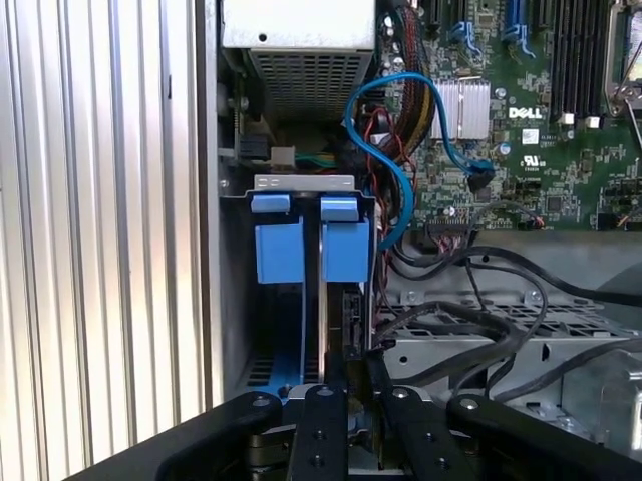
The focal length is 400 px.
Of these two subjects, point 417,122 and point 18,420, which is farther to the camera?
point 18,420

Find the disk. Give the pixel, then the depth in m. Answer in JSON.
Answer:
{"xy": [346, 256], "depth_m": 0.177}

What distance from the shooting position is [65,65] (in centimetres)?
30.8

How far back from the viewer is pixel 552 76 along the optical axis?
0.30 meters

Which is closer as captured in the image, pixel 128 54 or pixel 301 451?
pixel 301 451

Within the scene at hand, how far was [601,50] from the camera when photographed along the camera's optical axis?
301 mm

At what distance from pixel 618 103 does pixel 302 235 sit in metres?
0.29

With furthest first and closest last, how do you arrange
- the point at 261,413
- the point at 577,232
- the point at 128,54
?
the point at 577,232 → the point at 128,54 → the point at 261,413

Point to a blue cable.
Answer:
[404, 184]

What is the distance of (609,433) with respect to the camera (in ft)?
0.66

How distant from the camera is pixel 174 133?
316 millimetres

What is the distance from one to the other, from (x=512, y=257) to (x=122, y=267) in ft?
1.05

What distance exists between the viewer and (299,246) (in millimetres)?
178

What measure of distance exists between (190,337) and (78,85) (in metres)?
0.22

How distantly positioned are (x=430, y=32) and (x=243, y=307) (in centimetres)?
24.4

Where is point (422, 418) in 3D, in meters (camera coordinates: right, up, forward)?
(0.024, -0.040, 0.091)

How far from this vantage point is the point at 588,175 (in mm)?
315

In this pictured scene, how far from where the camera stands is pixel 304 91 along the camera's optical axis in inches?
8.51

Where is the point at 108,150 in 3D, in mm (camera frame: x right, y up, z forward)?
(-169, 76, 314)
